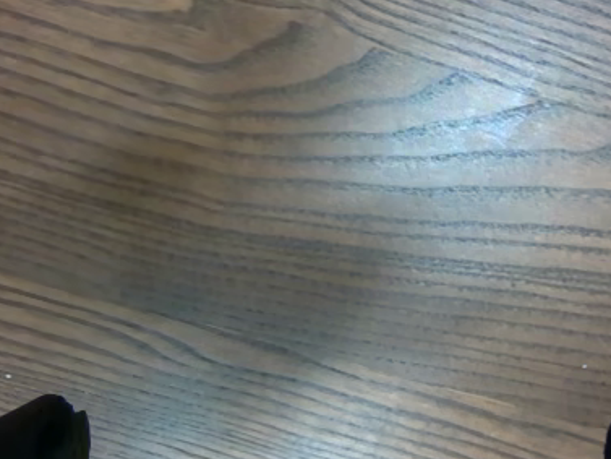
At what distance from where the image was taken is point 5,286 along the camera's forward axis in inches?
8.28

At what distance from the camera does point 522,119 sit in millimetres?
194

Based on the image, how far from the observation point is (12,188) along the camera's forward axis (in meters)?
0.203

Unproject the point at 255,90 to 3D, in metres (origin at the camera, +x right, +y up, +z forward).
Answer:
(-0.018, 0.051, 0.195)

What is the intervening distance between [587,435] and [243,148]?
0.186m

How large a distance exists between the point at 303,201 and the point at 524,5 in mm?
107

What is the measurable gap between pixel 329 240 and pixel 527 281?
80mm

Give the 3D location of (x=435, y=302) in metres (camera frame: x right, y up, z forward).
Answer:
(0.052, -0.029, 0.208)

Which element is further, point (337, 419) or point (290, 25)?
point (337, 419)

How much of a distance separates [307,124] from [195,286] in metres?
0.076

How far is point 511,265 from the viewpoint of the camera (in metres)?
0.204

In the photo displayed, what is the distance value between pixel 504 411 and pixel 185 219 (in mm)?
152

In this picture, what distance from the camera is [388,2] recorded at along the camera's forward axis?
18.8cm

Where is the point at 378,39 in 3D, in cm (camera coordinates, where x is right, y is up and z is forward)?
(2.7, 6.8, 19.1)

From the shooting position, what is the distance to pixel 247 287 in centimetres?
20.8

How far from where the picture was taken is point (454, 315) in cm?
20.8

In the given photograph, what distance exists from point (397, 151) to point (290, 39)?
0.056 metres

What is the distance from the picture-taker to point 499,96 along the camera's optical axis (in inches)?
7.59

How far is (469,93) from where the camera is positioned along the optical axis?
193 millimetres

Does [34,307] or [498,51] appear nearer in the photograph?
[498,51]
